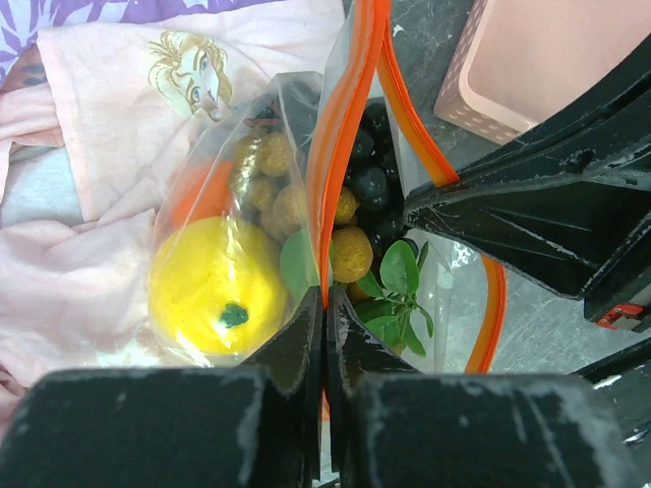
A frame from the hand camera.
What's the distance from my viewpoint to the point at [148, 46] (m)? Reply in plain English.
The camera is separated from the point at [148, 46] by 0.285 m.

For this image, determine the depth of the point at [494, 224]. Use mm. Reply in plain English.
The point at [494, 224] has a depth from the camera of 161 mm.

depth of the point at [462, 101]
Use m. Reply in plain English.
Seen from the camera, the point at [462, 101] lies at a depth of 0.266 m.

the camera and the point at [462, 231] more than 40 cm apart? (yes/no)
no

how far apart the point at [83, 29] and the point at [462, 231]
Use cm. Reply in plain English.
Straight-line distance, the point at [83, 29] to the point at [462, 231]: 29.4 cm.

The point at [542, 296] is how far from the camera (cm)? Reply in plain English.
The depth of the point at [542, 296] is 36.5 cm.

